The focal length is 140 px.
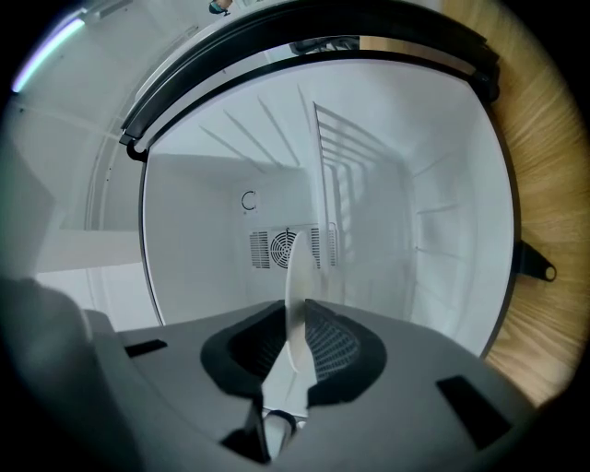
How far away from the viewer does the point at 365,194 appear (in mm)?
250

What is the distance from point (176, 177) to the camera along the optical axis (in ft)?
0.581

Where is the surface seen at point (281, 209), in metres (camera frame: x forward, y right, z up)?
(0.297, -0.028, 0.054)

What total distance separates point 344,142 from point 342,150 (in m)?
0.025

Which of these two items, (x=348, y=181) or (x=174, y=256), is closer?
(x=174, y=256)

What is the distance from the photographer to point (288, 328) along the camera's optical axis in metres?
0.097

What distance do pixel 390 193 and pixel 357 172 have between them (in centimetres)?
7.6

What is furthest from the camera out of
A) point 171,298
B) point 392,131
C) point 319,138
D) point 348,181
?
point 348,181

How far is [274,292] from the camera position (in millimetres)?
314

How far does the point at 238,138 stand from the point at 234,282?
292 mm

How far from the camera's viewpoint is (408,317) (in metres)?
0.231

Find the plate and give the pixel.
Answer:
(297,286)

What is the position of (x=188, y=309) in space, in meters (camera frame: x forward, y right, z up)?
(0.185, -0.180, -0.127)

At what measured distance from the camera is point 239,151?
0.190 meters

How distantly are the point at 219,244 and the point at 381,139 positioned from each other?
0.351 meters

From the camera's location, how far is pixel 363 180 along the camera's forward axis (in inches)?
9.73

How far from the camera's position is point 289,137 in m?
0.172

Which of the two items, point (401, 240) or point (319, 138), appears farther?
point (401, 240)
